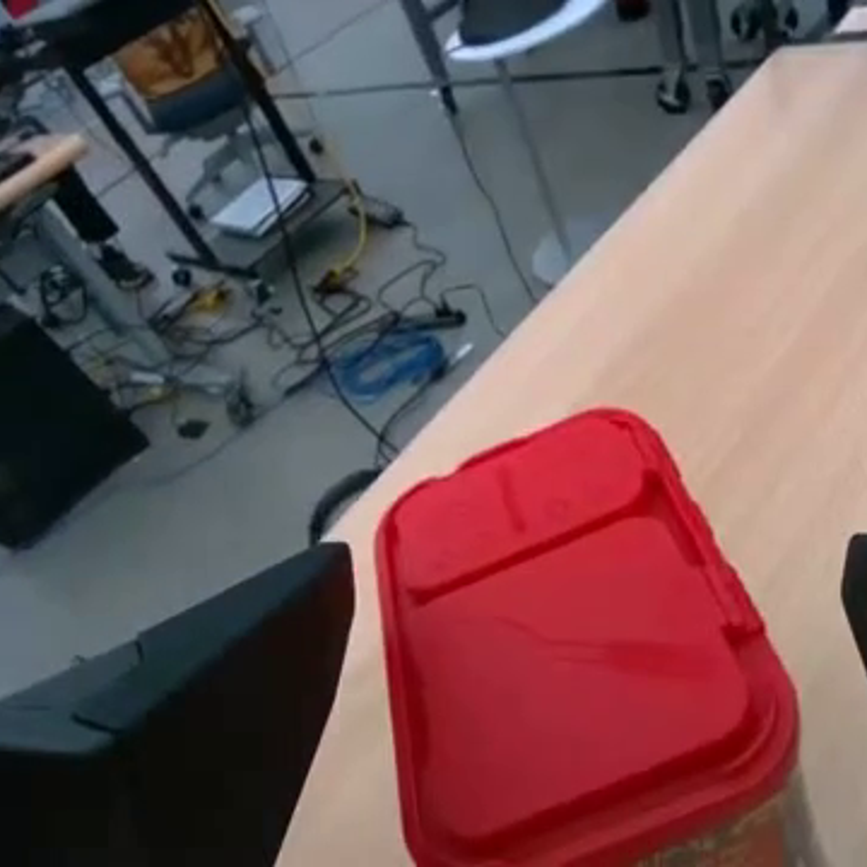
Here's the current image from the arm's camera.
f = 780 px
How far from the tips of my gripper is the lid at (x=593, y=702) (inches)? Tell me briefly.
The straight-line distance between the gripper tips and the lid at (x=593, y=702) is 1 inch.
